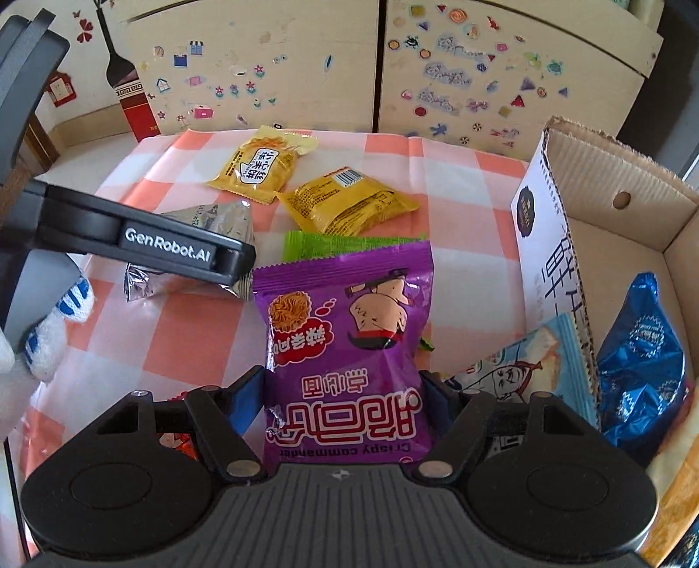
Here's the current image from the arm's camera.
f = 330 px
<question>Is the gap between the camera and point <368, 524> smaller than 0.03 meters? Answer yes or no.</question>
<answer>no</answer>
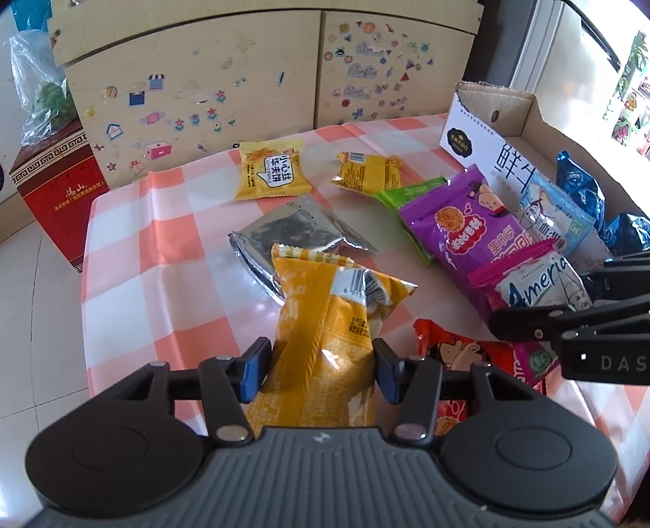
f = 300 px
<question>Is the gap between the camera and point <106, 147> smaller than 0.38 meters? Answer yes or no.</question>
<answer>yes</answer>
